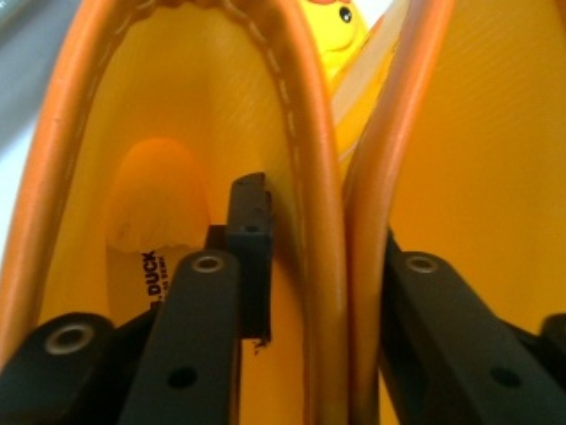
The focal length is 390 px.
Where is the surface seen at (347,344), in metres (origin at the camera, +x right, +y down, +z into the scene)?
(0.013, 0.026, 0.077)

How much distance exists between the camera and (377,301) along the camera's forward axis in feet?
0.255

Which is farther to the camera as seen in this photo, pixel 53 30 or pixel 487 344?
pixel 53 30

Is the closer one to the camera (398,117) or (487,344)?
(487,344)

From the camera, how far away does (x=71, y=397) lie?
0.049m

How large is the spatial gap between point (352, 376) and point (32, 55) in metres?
0.240

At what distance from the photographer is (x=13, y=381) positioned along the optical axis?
52 millimetres

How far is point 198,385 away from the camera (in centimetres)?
5.0

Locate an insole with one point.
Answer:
[154, 213]

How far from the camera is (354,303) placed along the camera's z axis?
7.8cm

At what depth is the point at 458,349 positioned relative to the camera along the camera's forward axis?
0.186ft

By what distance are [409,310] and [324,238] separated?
0.021 meters

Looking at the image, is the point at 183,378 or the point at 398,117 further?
the point at 398,117

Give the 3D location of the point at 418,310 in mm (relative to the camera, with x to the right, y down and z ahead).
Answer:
(23, 17, 65)

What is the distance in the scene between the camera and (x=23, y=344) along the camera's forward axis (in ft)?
0.191

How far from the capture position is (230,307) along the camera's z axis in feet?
0.215

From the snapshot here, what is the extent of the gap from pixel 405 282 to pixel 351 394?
0.025m

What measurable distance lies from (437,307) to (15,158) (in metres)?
0.232
